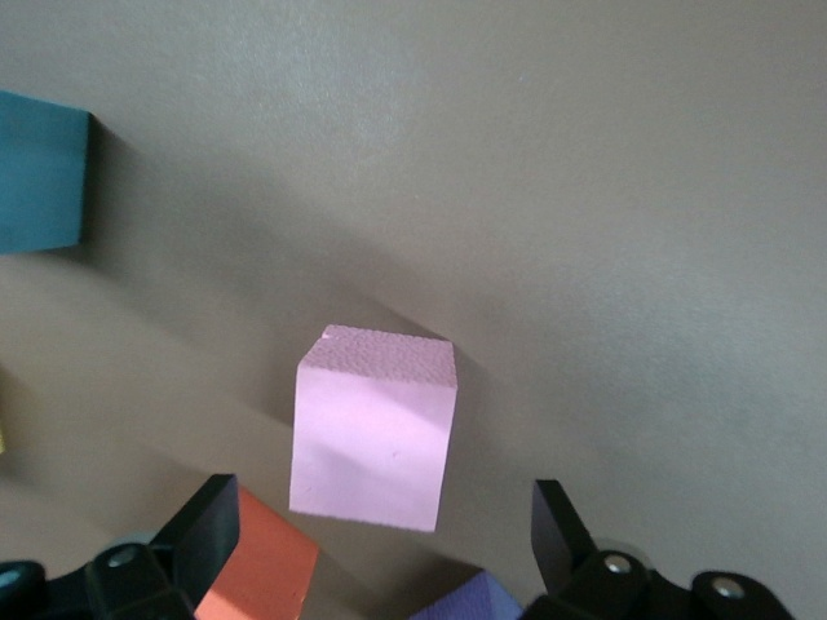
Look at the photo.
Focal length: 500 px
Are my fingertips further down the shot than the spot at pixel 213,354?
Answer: Yes.
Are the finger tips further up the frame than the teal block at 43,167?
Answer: No.
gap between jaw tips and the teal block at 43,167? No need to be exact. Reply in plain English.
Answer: Distance from the fingertips to the teal block at 43,167: 0.19 metres.
